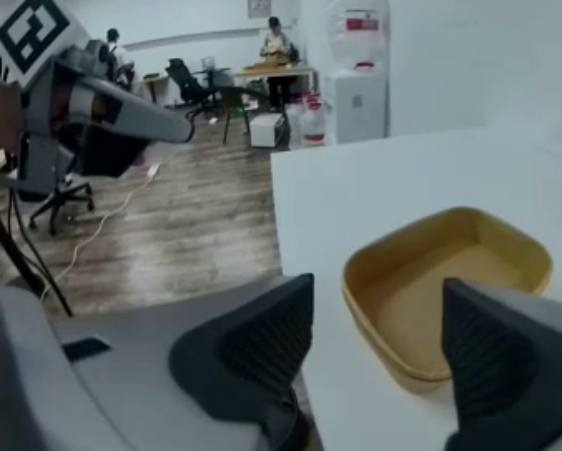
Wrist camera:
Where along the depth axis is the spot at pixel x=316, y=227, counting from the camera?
325 millimetres
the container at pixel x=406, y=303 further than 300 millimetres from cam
nope
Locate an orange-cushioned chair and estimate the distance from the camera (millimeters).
not visible
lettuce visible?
nope
